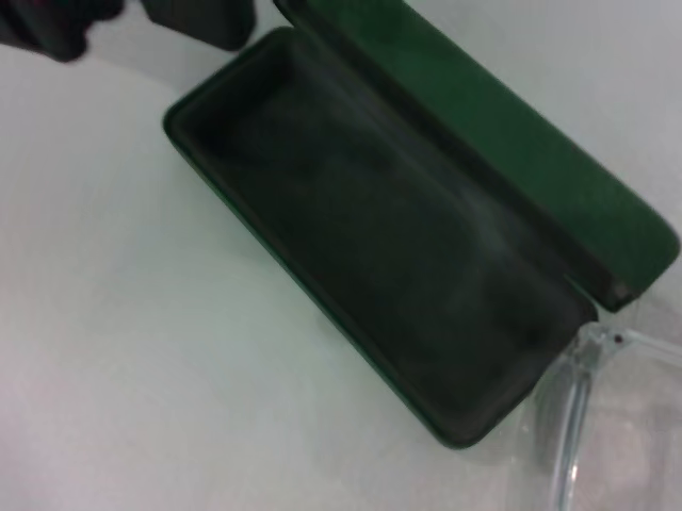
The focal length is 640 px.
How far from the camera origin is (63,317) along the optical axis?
23.1cm

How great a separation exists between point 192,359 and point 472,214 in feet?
0.36

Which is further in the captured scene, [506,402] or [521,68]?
[521,68]

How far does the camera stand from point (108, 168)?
0.25m

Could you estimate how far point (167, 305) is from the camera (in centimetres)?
23.1

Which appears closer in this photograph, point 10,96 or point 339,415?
point 339,415

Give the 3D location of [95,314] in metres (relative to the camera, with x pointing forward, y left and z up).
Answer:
(0.231, 0.090, -0.021)

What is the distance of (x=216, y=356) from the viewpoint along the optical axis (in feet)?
0.73

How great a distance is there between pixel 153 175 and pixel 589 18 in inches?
7.36

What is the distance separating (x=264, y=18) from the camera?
274 mm

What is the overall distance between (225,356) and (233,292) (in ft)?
0.08

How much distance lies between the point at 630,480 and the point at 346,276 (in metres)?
0.11

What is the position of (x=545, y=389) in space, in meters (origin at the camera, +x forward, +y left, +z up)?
(0.213, -0.065, -0.044)

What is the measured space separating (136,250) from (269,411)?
0.256 feet

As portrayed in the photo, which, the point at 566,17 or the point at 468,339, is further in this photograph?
the point at 566,17

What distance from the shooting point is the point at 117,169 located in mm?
252

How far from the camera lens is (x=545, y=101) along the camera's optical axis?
254 mm

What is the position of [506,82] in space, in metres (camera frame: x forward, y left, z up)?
(0.258, -0.063, 0.069)

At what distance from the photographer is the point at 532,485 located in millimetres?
203

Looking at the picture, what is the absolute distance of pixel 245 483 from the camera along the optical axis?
0.682ft

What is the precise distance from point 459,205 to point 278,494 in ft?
0.38
